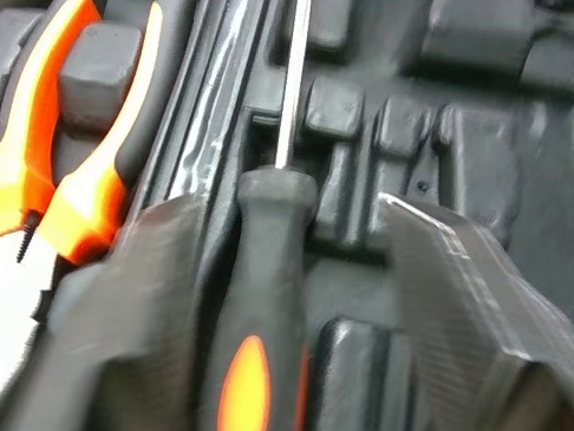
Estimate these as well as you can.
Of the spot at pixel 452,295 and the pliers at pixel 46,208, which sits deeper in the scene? pliers at pixel 46,208
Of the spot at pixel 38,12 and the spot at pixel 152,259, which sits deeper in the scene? spot at pixel 38,12
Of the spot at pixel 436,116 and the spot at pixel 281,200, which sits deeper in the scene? spot at pixel 436,116
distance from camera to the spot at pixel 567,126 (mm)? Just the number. 154
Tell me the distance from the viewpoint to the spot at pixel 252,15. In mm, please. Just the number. 138
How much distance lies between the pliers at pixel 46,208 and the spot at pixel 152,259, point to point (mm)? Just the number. 61
